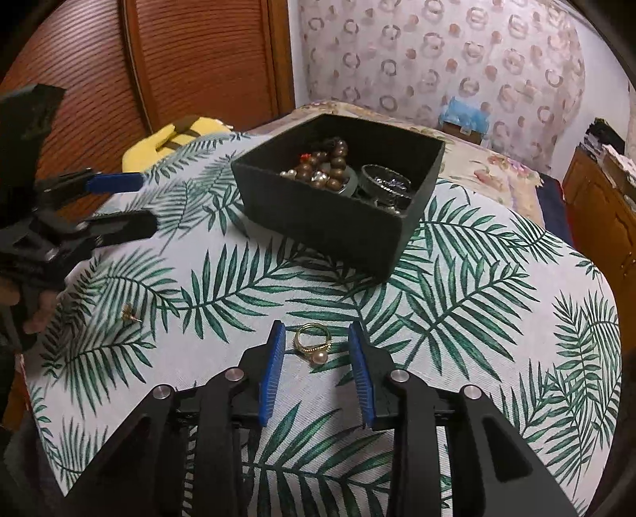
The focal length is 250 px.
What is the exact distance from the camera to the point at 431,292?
14.8cm

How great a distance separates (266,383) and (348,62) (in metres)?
2.210

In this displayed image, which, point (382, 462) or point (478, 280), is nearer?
point (382, 462)

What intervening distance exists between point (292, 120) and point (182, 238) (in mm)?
1048

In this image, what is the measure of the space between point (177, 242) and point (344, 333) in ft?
0.536

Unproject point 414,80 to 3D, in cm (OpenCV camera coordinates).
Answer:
(73.8, -142.2, 134.0)

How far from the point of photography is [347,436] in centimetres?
10.1

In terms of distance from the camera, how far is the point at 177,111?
678mm

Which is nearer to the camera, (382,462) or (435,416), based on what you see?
(435,416)

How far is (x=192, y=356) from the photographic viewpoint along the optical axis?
0.429 feet

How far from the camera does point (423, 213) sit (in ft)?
0.642

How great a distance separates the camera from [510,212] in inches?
7.38

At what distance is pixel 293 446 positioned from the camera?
9.9 centimetres

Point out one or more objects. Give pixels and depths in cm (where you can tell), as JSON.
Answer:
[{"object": "wooden slatted door", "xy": [199, 60]}, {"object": "pearl", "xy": [313, 343], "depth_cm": 13.4}, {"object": "small gold earring", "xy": [130, 314], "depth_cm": 14.8}, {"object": "black open box", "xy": [338, 223], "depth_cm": 14.0}, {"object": "palm-leaf cloth", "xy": [477, 302], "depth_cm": 14.0}]

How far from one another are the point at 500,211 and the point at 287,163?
213mm

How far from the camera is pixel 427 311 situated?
0.461 feet

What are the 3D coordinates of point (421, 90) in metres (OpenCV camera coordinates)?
(0.799, -1.355, 1.374)

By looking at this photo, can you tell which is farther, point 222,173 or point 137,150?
point 137,150
